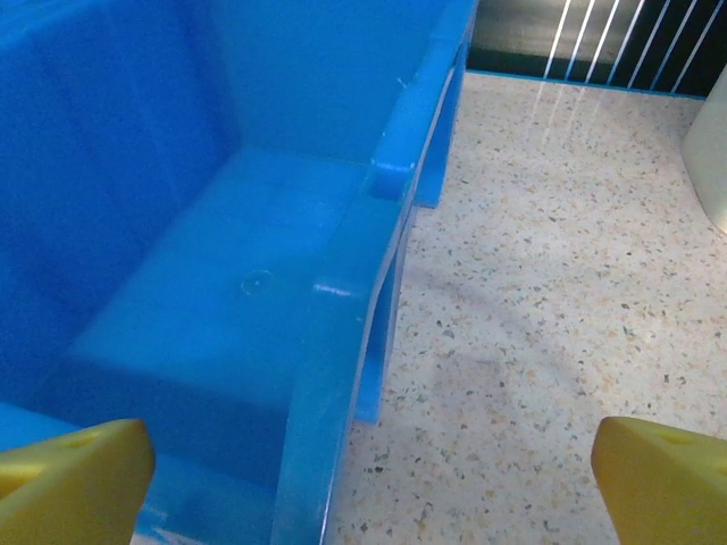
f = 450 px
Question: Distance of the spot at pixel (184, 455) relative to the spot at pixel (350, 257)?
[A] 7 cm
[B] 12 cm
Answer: B

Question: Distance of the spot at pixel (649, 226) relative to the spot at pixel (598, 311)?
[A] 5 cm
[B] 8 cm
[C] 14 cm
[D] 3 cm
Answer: B

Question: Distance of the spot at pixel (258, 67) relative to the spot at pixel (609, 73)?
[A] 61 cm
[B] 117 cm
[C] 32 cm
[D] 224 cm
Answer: C

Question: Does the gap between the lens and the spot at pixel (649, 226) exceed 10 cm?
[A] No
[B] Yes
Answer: B

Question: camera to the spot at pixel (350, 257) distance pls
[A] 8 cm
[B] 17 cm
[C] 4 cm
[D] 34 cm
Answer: A

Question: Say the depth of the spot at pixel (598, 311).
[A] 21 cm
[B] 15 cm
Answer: A

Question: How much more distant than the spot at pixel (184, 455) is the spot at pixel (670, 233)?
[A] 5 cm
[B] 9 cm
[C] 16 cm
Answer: B

